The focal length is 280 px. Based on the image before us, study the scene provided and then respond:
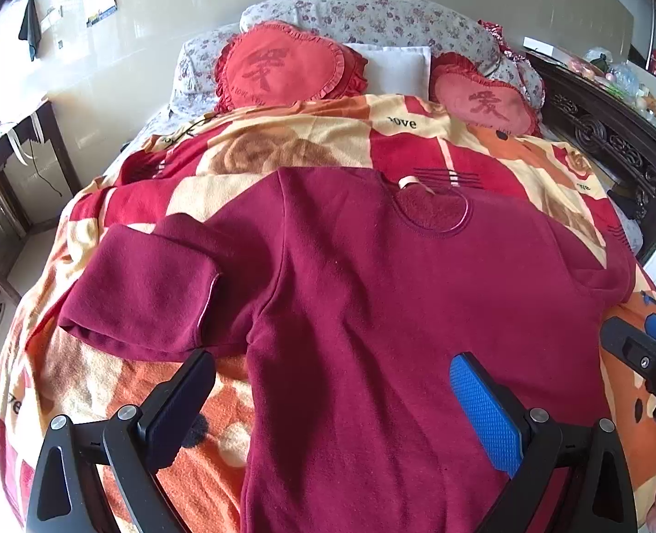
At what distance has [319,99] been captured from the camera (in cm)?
58.4

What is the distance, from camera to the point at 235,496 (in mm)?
142

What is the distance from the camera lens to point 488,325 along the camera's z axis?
8.59 inches

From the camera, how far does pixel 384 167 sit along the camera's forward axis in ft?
1.33

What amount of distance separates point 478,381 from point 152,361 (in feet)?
0.79

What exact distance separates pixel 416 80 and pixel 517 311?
71.6 centimetres

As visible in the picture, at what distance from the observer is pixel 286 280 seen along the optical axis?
0.788 ft

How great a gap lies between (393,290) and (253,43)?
762 mm

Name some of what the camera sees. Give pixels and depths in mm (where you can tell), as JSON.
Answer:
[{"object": "dark desk", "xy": [9, 147]}, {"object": "white pillow", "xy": [396, 67], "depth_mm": 623}, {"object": "dark carved bedside", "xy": [612, 143]}]

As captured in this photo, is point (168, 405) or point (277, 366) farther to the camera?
point (277, 366)

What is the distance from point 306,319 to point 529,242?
250 mm

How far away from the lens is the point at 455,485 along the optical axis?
143 millimetres

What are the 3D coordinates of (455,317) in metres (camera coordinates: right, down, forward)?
(0.111, 0.043, 0.226)

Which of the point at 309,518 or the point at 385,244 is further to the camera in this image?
the point at 385,244

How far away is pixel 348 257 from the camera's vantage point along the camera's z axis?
252 millimetres

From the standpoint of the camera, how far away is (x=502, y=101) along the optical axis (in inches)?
25.58

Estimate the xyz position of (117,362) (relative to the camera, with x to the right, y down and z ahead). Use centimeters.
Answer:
(-19.7, 8.7, 19.9)

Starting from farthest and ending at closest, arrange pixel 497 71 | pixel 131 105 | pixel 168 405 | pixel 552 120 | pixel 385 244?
pixel 131 105 → pixel 552 120 → pixel 497 71 → pixel 385 244 → pixel 168 405
